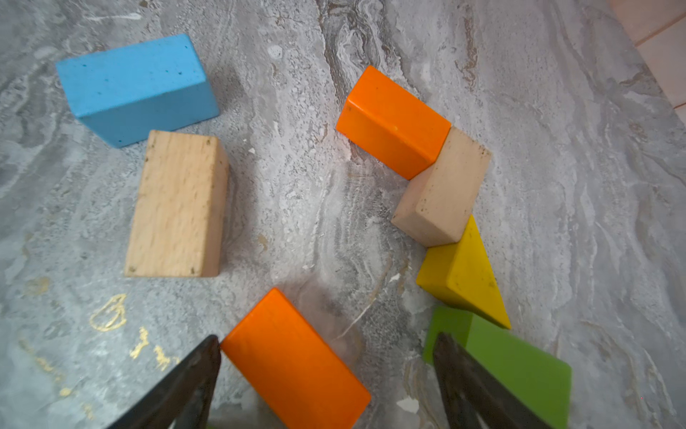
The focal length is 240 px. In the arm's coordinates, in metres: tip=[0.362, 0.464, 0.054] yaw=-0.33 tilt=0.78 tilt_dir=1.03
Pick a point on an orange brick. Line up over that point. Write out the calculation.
Orange brick: pixel (293, 364)
Spot straight below the gripper: (328, 345)
Error right in the image ≈ -0.014 m
Error up in the image ≈ -0.006 m
Image right, in the arm's axes = (cos(yaw), sin(yaw)) = (cos(-0.33), sin(-0.33)) = (0.946, -0.324)
Image up, in the arm's axes = (-sin(yaw), cos(yaw)) = (0.324, 0.946)
Move = error right * image right + error up * image up = -0.014 * (0.946, -0.324) + (-0.006) * (0.324, 0.946) = (-0.015, -0.001) m
Goal = tip + move = (0.362, 0.464) + (-0.015, -0.001) = (0.347, 0.463) m
Distance to move = sqrt((-0.015)^2 + (-0.001)^2) = 0.015 m
Already lined up (within 0.02 m)? 0.015 < 0.02, so yes
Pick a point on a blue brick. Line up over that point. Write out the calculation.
Blue brick: pixel (137, 87)
Spot straight below the gripper: (328, 345)
Error right in the image ≈ -0.090 m
Error up in the image ≈ 0.103 m
Image right, in the arm's axes = (cos(yaw), sin(yaw)) = (cos(-0.33), sin(-0.33)) = (0.946, -0.324)
Image up, in the arm's axes = (-sin(yaw), cos(yaw)) = (0.324, 0.946)
Move = error right * image right + error up * image up = -0.090 * (0.946, -0.324) + 0.103 * (0.324, 0.946) = (-0.052, 0.127) m
Goal = tip + move = (0.362, 0.464) + (-0.052, 0.127) = (0.310, 0.591) m
Distance to move = sqrt((-0.052)^2 + 0.127^2) = 0.137 m
Already lined up (within 0.02 m)? 0.137 >= 0.02, so no
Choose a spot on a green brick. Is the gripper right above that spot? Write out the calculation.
Green brick: pixel (520, 364)
Spot straight below the gripper: (328, 345)
Error right in the image ≈ 0.096 m
Error up in the image ≈ -0.011 m
Image right, in the arm's axes = (cos(yaw), sin(yaw)) = (cos(-0.33), sin(-0.33)) = (0.946, -0.324)
Image up, in the arm's axes = (-sin(yaw), cos(yaw)) = (0.324, 0.946)
Move = error right * image right + error up * image up = 0.096 * (0.946, -0.324) + (-0.011) * (0.324, 0.946) = (0.087, -0.042) m
Goal = tip + move = (0.362, 0.464) + (0.087, -0.042) = (0.449, 0.422) m
Distance to move = sqrt(0.087^2 + (-0.042)^2) = 0.097 m
Lined up (within 0.02 m)? 0.097 >= 0.02, so no
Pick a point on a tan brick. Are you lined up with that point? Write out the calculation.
Tan brick: pixel (178, 204)
Spot straight below the gripper: (328, 345)
Error right in the image ≈ -0.066 m
Error up in the image ≈ 0.053 m
Image right, in the arm's axes = (cos(yaw), sin(yaw)) = (cos(-0.33), sin(-0.33)) = (0.946, -0.324)
Image up, in the arm's axes = (-sin(yaw), cos(yaw)) = (0.324, 0.946)
Move = error right * image right + error up * image up = -0.066 * (0.946, -0.324) + 0.053 * (0.324, 0.946) = (-0.045, 0.072) m
Goal = tip + move = (0.362, 0.464) + (-0.045, 0.072) = (0.317, 0.536) m
Distance to move = sqrt((-0.045)^2 + 0.072^2) = 0.085 m
Lined up (within 0.02 m)? 0.085 >= 0.02, so no
